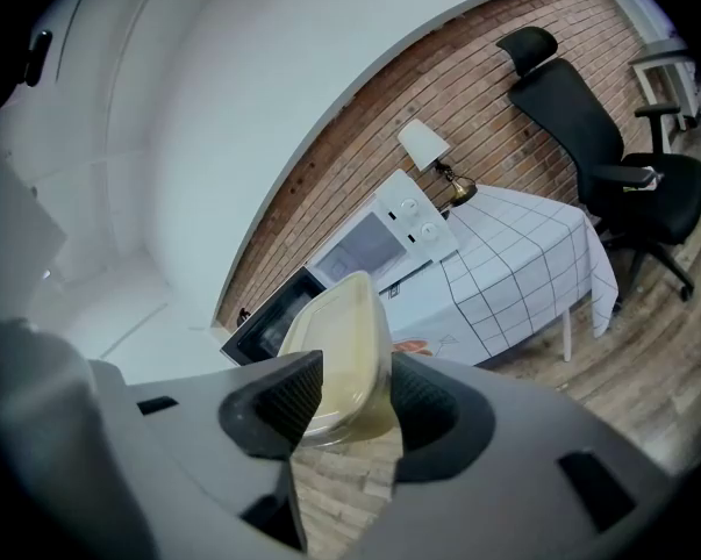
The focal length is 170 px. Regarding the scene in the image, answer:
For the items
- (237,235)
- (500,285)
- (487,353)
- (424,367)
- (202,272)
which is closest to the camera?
(424,367)

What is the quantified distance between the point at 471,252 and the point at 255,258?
1.391m

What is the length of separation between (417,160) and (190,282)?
2.365 m

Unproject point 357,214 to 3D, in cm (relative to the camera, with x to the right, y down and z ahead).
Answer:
(1.9, -17.5, 44.7)

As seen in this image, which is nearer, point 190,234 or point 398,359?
point 398,359

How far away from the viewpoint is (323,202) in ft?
2.991

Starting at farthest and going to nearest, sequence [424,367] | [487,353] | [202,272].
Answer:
[202,272], [487,353], [424,367]

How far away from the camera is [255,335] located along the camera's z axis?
0.398 m

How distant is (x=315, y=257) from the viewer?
559mm

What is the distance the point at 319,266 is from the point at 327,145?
64.3 cm

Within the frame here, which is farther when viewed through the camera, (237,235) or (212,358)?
(212,358)

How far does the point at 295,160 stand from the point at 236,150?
1.182ft

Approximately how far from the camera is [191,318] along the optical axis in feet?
6.393

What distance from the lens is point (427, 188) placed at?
72.7 centimetres

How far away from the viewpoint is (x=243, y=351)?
14.26 inches

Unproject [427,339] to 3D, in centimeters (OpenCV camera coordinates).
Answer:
(17.4, 13.8, 37.3)

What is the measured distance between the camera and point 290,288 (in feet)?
1.685

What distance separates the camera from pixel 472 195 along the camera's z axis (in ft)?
1.850

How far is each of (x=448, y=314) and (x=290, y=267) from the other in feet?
3.675

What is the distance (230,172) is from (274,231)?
462 millimetres

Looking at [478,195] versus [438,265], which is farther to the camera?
[478,195]

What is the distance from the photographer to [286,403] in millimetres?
75

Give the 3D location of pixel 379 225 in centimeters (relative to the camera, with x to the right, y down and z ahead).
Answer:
(8.6, -15.9, 49.7)
